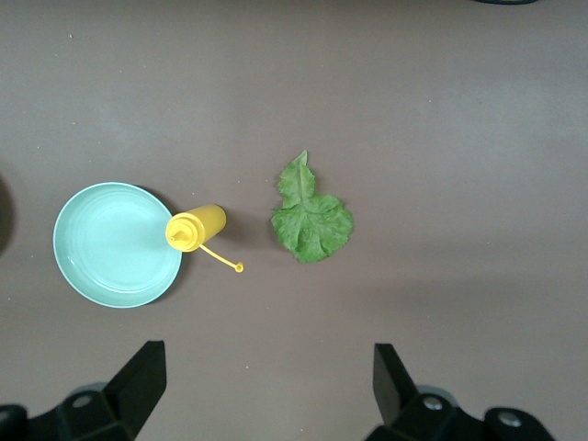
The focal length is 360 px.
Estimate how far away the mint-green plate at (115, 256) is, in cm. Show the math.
Actual size ≈ 19.7 cm
Edge pixels: (98, 183), (132, 306)
Size in the image = sqrt((132 - 98)^2 + (306 - 183)^2) = 128 px
Depth = focal length * actual size / size in the image = 360 * 19.7 / 128 = 55.4 cm
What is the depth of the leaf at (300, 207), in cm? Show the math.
Actual size ≈ 14.1 cm
Edge pixels: (280, 178), (332, 252)
Size in the image = sqrt((332 - 280)^2 + (252 - 178)^2) = 90 px
Depth = focal length * actual size / size in the image = 360 * 14.1 / 90 = 56.4 cm
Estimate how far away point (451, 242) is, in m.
0.567
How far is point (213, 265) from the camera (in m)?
0.574
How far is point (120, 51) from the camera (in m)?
0.526
